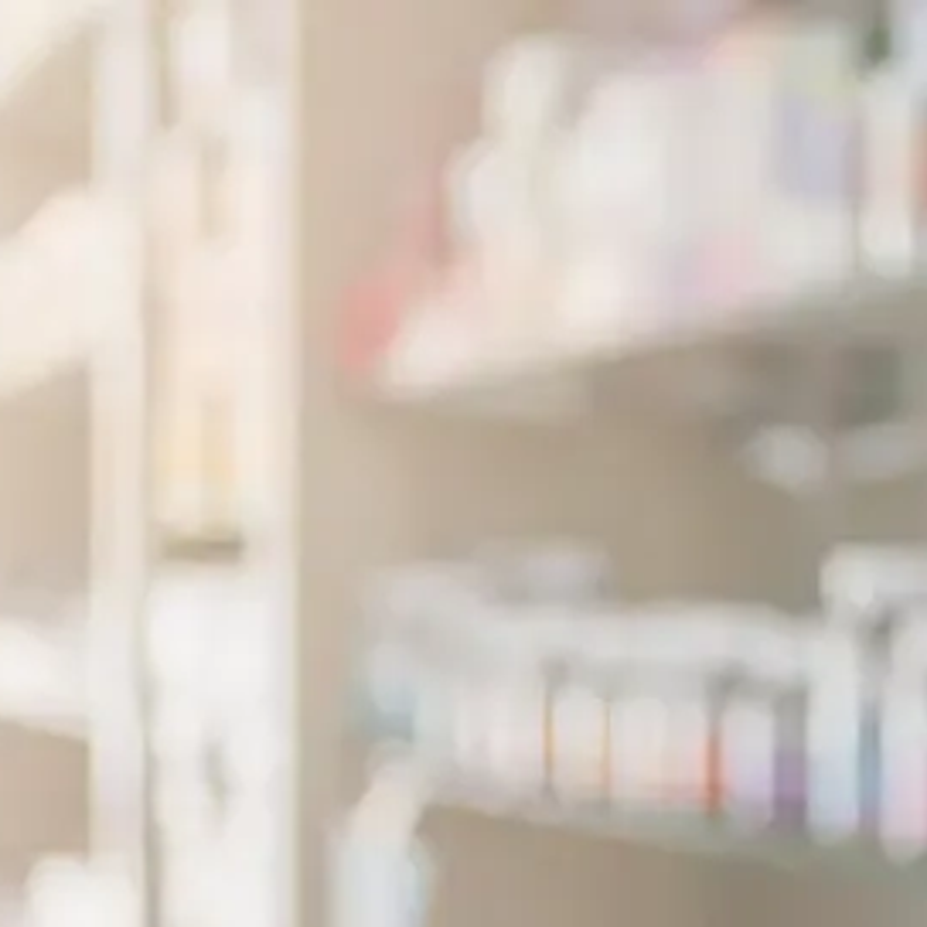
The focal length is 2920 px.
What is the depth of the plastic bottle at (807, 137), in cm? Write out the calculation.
Edge pixels: (812, 21), (812, 284)
Actual span ≈ 13.6 cm
Apparent span = 284 − 21 = 263 px
Depth = focal length × actual span ÷ apparent span = 2920 × 13.6 ÷ 263 = 151.0 cm
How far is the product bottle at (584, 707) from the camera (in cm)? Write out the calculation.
Edge pixels: (585, 614), (580, 803)
Actual span ≈ 11.4 cm
Apparent span = √((585 − 580)² + (803 − 614)²) = 189 px
Depth = focal length × actual span ÷ apparent span = 2920 × 11.4 ÷ 189 = 176.1 cm
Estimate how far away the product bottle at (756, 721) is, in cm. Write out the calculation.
Edge pixels: (765, 609), (759, 830)
Actual span ≈ 11.6 cm
Apparent span = √((765 − 759)² + (830 − 609)²) = 221 px
Depth = focal length × actual span ÷ apparent span = 2920 × 11.6 ÷ 221 = 153.3 cm
